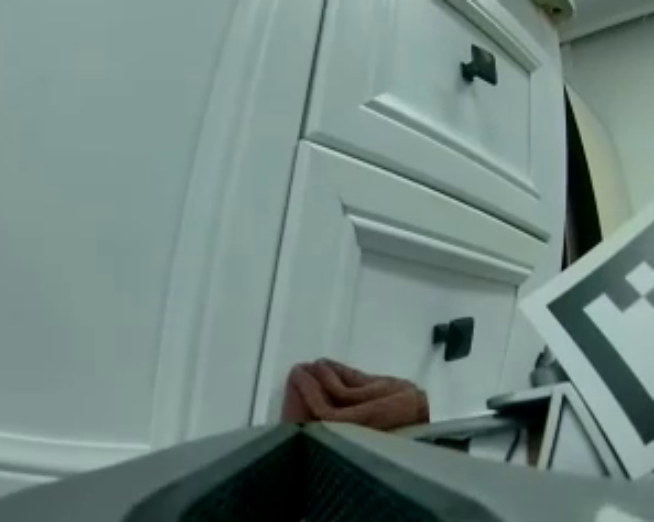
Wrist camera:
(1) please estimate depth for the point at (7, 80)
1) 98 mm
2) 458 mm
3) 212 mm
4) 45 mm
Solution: 1
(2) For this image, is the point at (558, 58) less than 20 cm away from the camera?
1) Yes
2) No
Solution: 2
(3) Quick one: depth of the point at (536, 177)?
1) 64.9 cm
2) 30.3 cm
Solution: 2
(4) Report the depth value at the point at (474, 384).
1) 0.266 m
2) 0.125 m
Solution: 1
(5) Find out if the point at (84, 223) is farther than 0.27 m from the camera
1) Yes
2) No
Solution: 2
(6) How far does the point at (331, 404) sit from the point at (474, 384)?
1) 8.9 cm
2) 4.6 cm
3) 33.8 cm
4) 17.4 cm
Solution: 4
